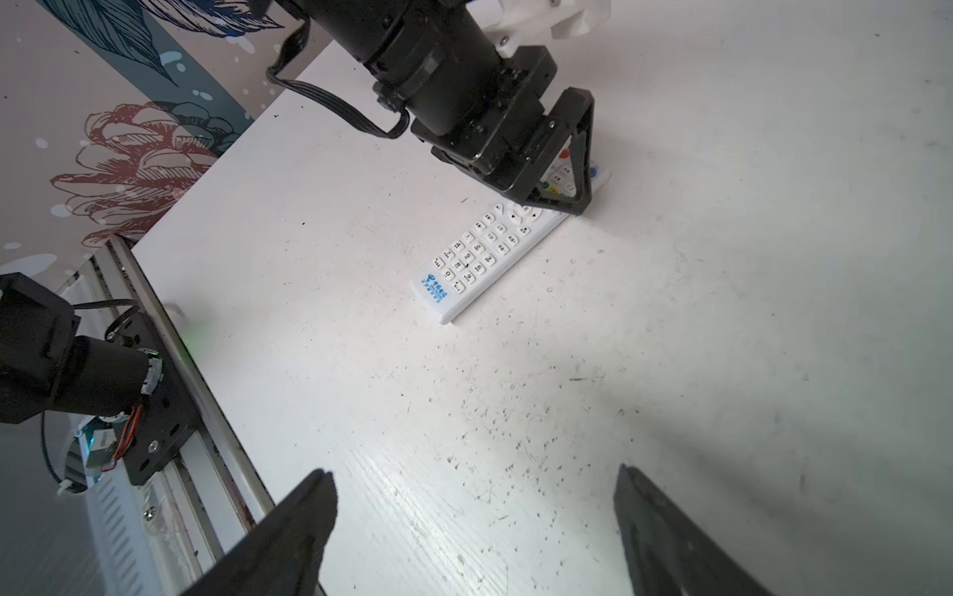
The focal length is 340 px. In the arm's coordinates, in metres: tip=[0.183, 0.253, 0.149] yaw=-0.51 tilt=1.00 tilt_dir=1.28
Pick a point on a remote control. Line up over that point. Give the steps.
Remote control: at (508, 230)
Spot straight below the gripper: (539, 484)
Gap right in the image ≈ -0.008 m
Gap up in the image ≈ 0.178 m
Image right, in the arm's axes = (cos(yaw), sin(yaw)) = (cos(-0.51), sin(-0.51)) = (0.873, -0.488)
Image up, in the arm's axes = (-sin(yaw), cos(yaw)) = (0.488, 0.873)
Move = gap right × image right + gap up × image up = -0.008 × (0.873, -0.488) + 0.178 × (0.488, 0.873) = (0.080, 0.159) m
Goal = tip + move = (0.183, 0.253) + (0.080, 0.159) = (0.263, 0.412) m
Distance to move = √(0.080² + 0.159²) = 0.178 m
Lined up already (within 0.02 m)? 0.178 ≥ 0.02, so no
